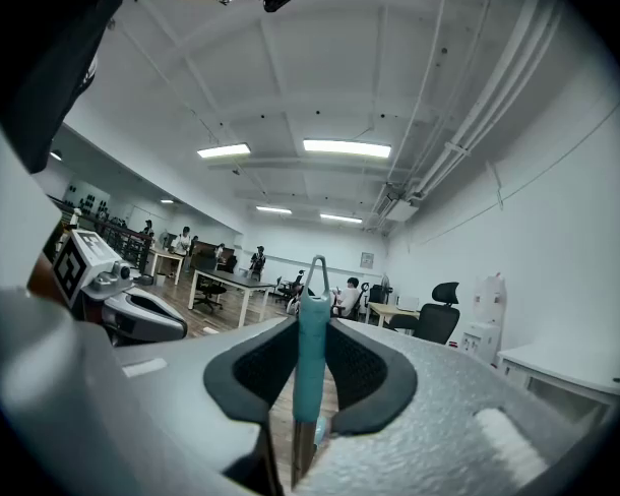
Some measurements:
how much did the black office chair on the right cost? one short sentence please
i can't tell the chair's price from a photo.
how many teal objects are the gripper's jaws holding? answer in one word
one
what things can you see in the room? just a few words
tables, office chairs, people, ceiling lights, pipes
I want to know how far the spot @ (x=312, y=323) is from the camera. Reply in plain English.
The depth of the spot @ (x=312, y=323) is 0.10 m.
